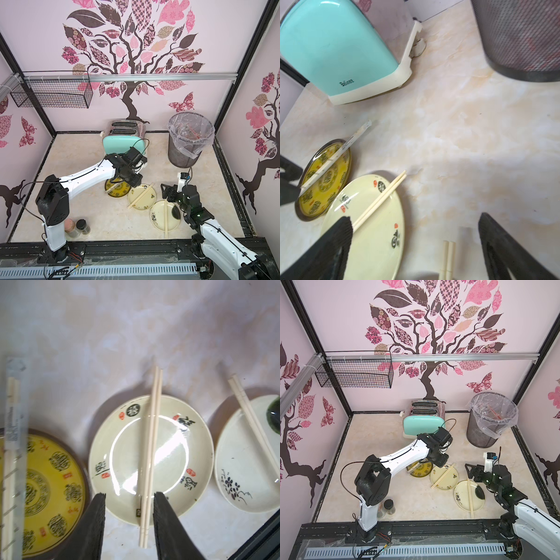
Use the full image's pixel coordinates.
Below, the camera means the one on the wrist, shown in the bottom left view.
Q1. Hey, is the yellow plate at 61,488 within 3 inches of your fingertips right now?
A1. no

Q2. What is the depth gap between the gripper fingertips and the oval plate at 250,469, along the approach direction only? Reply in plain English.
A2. About 4.0 inches, forward only.

